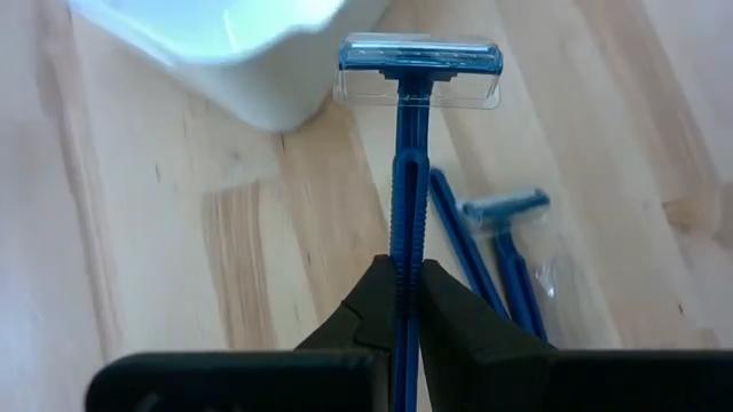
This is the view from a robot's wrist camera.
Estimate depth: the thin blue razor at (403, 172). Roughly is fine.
9 cm
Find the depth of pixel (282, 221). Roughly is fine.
18 cm
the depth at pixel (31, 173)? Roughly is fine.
18 cm
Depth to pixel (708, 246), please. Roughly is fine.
18 cm
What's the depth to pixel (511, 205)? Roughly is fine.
17 cm
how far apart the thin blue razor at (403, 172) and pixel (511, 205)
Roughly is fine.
10 cm
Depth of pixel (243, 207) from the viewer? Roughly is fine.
18 cm
